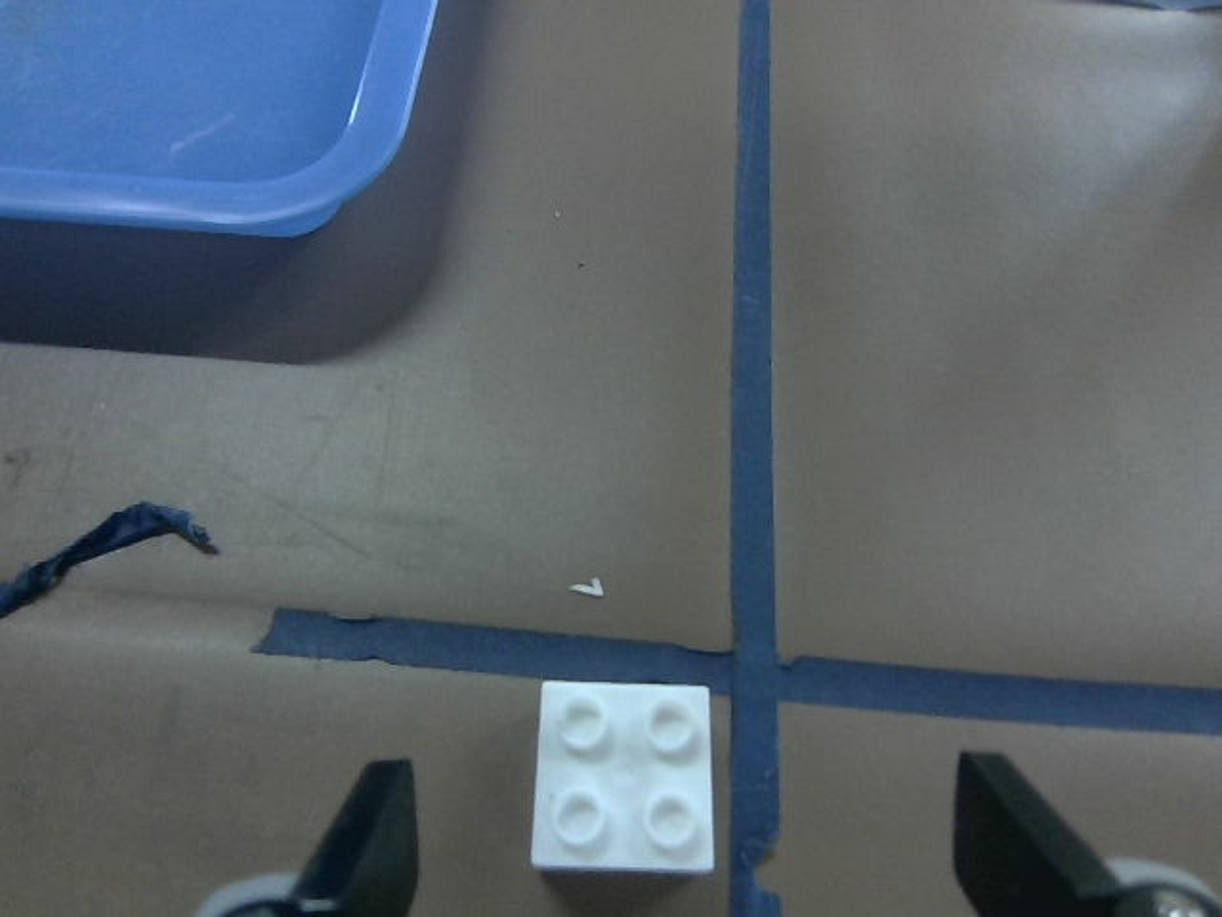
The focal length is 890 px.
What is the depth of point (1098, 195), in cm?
25.7
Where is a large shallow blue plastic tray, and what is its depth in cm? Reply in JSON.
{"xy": [214, 115], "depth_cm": 25.7}
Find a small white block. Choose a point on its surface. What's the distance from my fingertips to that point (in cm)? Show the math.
Where the fingertips would meet: at (680, 778), depth ≈ 16.0 cm
Small white block: at (625, 749), depth ≈ 16.0 cm
Ahead = object depth - fingertip depth = 16.0 - 16.0 = 0.0 cm
Right of the fingertips ≈ -1.0 cm
Down from the fingertips ≈ -0.5 cm
Distance = √(ahead² + right² + down²) = √(0.0² + (-1.0)² + (-0.5)²) = 1.1 cm
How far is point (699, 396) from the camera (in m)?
0.22
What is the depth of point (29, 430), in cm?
20.8
